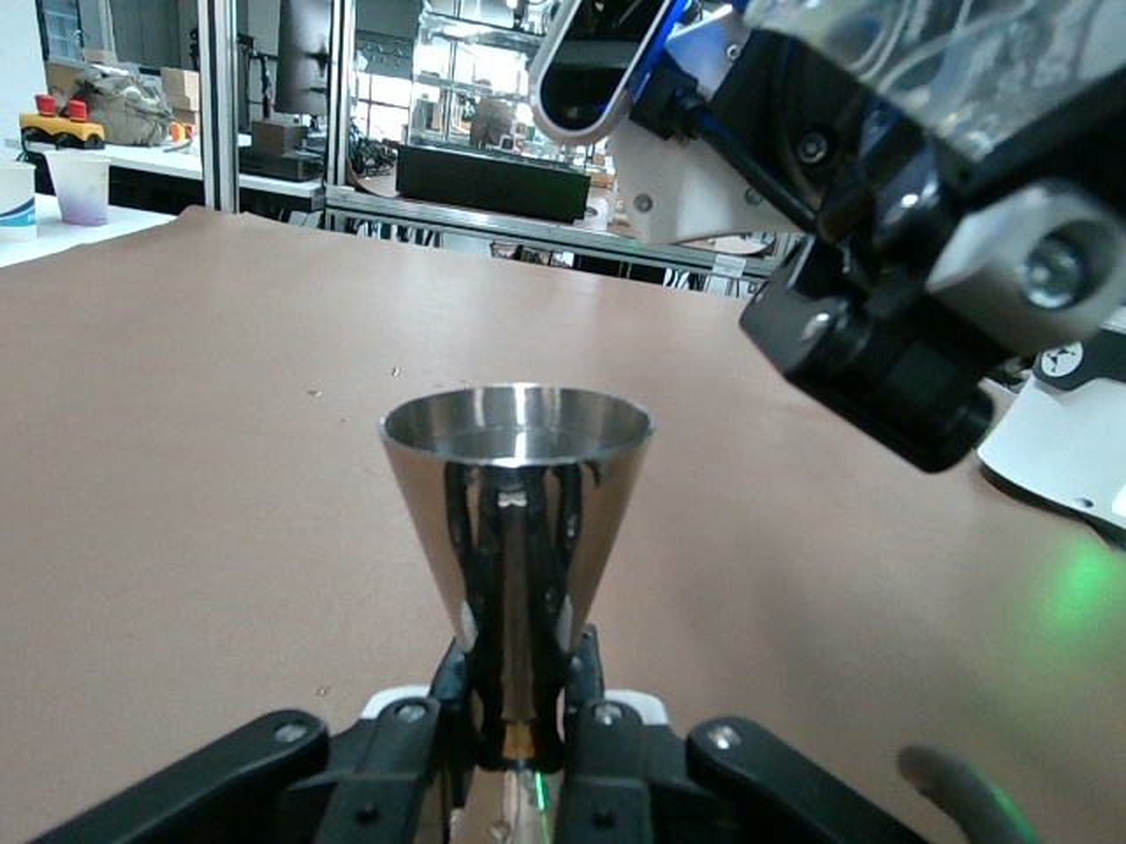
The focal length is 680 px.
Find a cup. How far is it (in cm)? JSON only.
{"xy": [80, 174], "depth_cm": 92.6}
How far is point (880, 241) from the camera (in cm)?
14.7
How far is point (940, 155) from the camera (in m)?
0.134
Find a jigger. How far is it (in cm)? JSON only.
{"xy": [514, 473], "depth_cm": 9.6}
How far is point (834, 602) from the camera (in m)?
0.385
